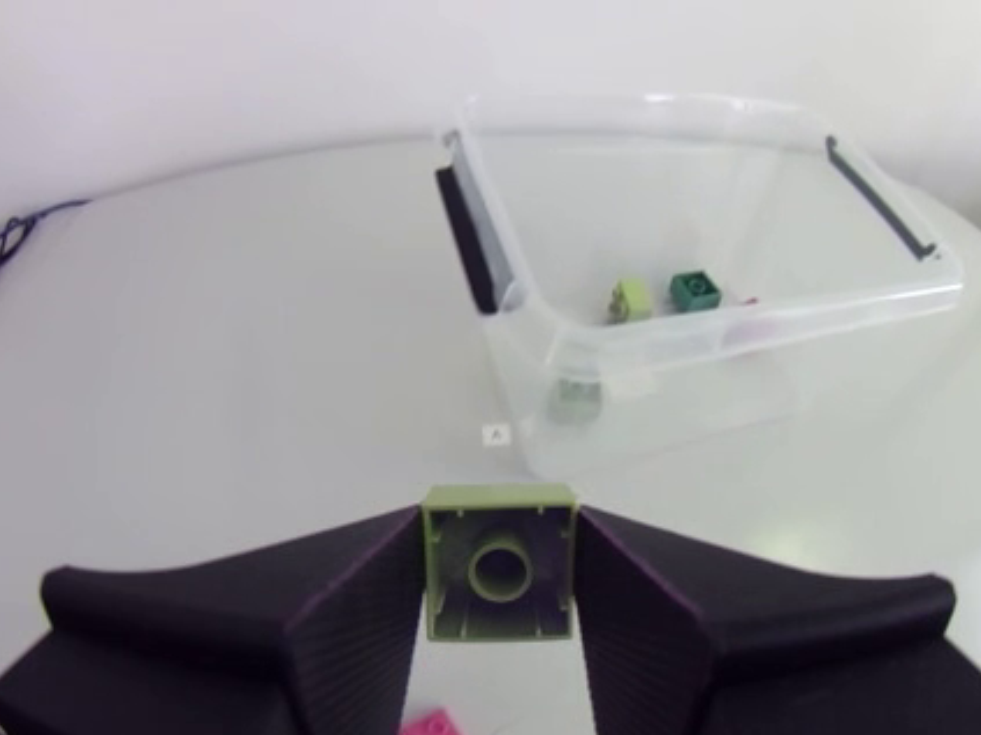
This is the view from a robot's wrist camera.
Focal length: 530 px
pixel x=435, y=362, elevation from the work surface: 0.0 centimeters
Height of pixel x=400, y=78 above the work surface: 7.5 centimeters
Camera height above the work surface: 30.9 centimeters
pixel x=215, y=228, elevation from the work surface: 0.0 centimeters
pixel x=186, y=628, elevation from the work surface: 26.4 centimeters
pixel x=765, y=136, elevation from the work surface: 15.0 centimeters
